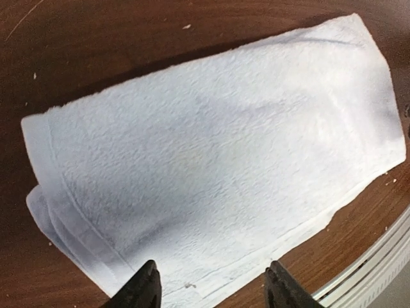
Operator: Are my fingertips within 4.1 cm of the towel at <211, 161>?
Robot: nope
